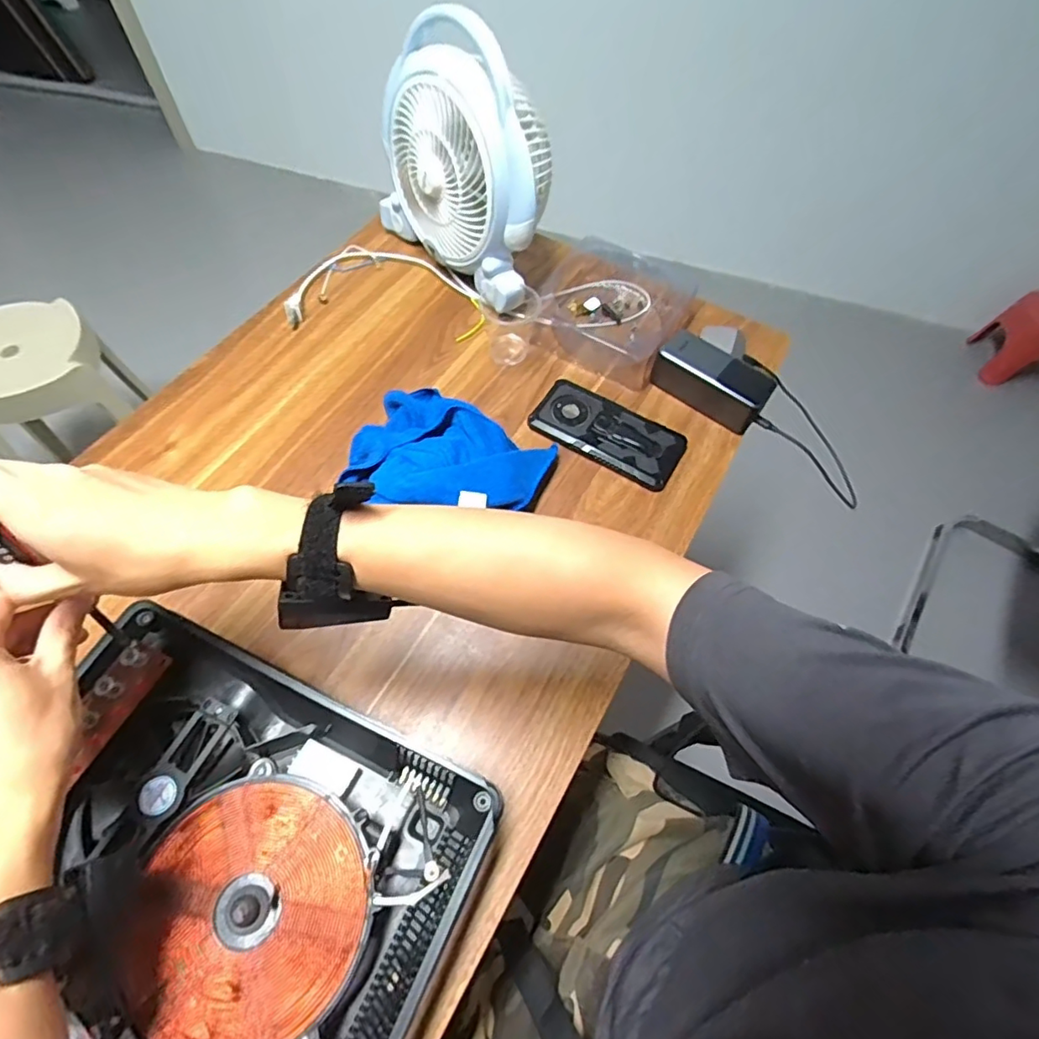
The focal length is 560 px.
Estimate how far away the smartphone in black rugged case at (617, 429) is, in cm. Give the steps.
Edges: (541, 401), (676, 468)
True size ≈ 17.0 cm
Apparent size = √((676 − 541)² + (468 − 401)²) = 151 px
Depth = focal length × true size / apparent size = 560 × 17.0 / 151 = 63.0 cm
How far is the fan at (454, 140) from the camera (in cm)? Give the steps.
Edges: (468, 7), (462, 274)
True size ≈ 31.9 cm
Apparent size = √((468 − 462)² + (274 − 7)²) = 267 px
Depth = focal length × true size / apparent size = 560 × 31.9 / 267 = 66.9 cm
